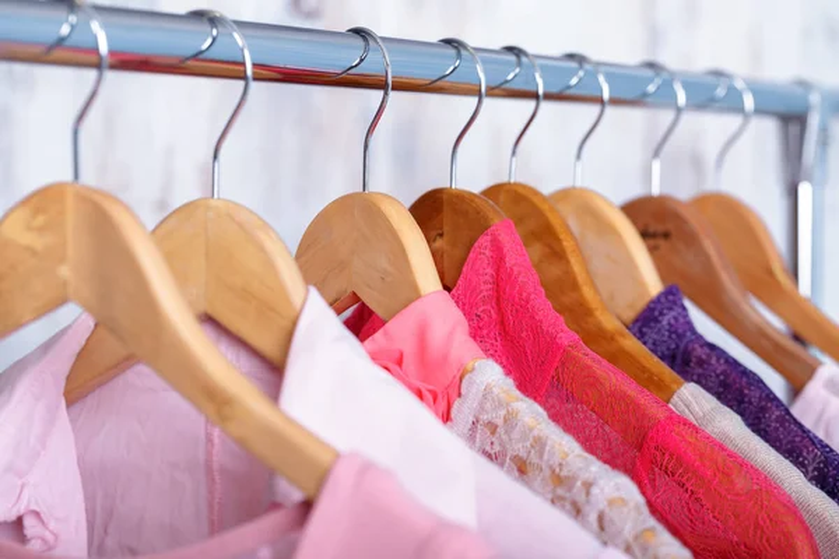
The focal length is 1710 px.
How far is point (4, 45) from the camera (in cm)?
72.2
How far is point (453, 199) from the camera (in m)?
0.884
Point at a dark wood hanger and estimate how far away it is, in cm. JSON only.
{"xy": [576, 287], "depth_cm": 89.4}
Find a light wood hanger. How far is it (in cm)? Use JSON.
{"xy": [139, 305], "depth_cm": 71.3}
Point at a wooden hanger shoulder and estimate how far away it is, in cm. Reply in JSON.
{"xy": [217, 285], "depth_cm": 79.0}
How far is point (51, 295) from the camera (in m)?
0.741
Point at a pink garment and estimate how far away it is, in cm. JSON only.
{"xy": [427, 350], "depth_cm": 82.2}
